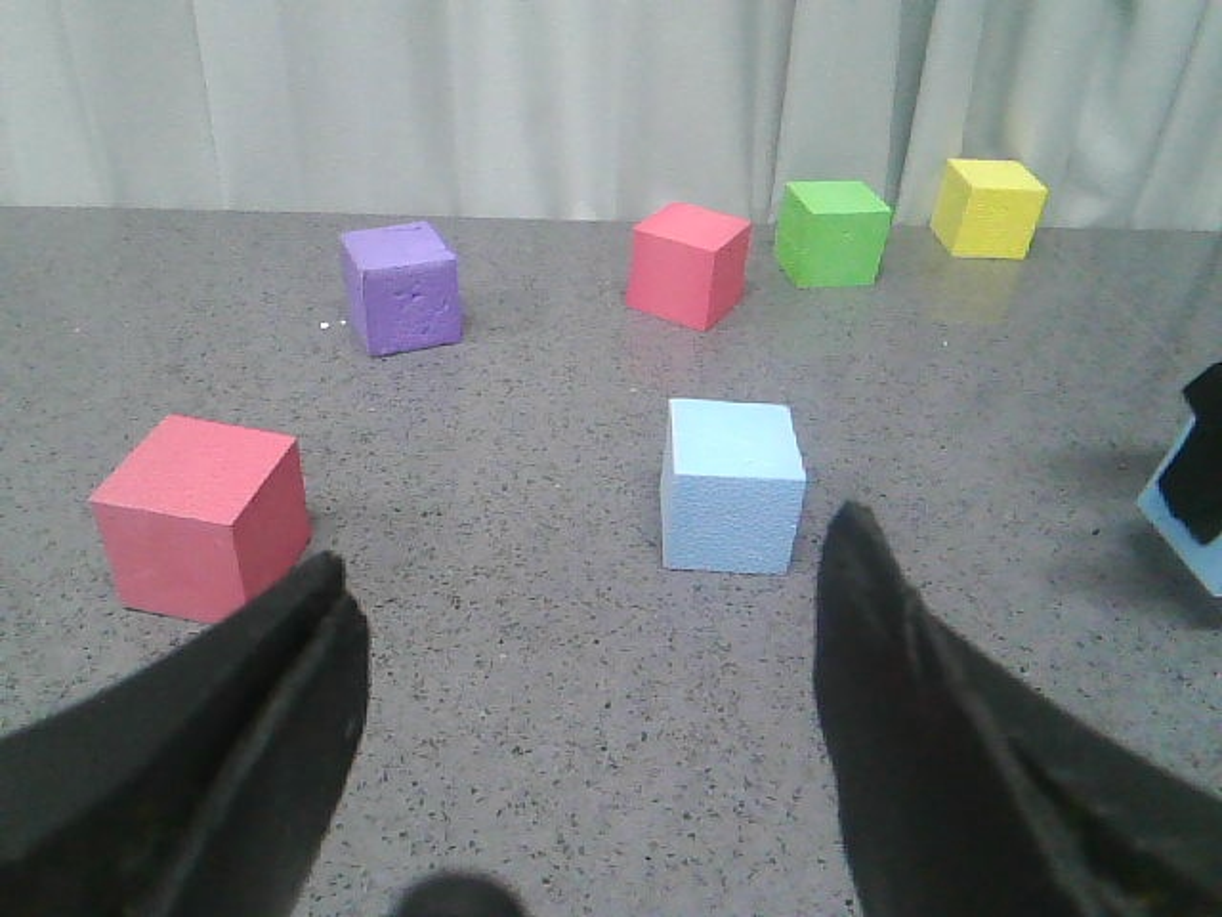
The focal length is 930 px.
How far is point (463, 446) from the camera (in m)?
0.517
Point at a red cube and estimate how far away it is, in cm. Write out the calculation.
Location: (201, 516)
Opposite edges: (90, 501), (308, 539)
Size in the image = √((308 - 90)² + (539 - 501)²) = 221 px
Real size ≈ 9.4 cm
Distance = focal length · real size / size in the image = 930 · 9.4 / 221 = 39.6 cm
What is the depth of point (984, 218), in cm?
74.3
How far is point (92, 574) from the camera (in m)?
0.422
